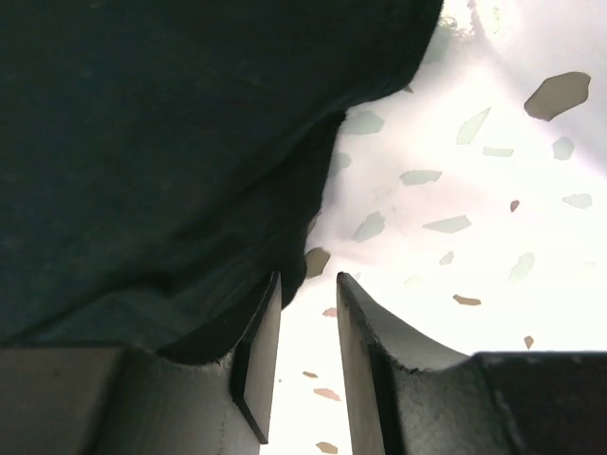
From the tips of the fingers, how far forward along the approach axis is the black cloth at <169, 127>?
1.4 in.
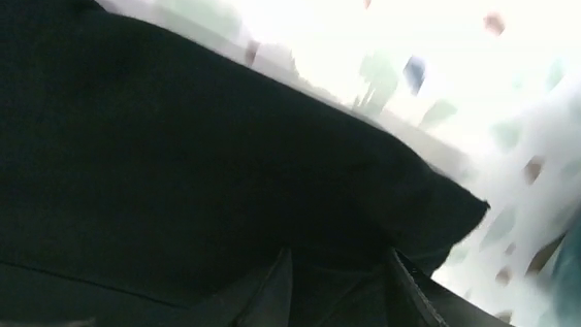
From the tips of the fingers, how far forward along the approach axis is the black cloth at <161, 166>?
0.3 in.
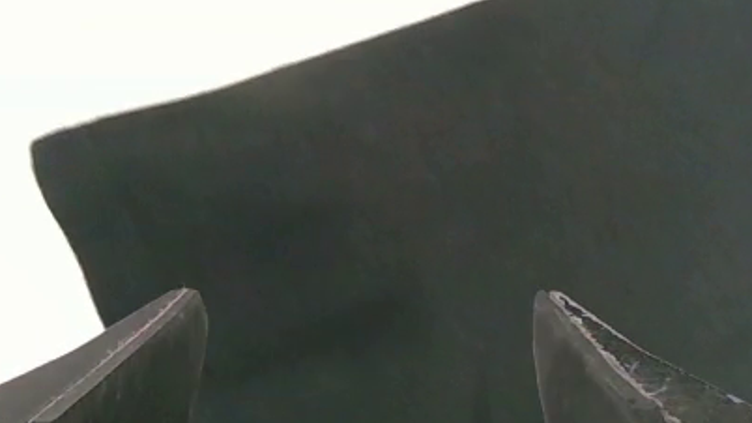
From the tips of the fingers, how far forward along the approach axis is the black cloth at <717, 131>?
3.1 in.
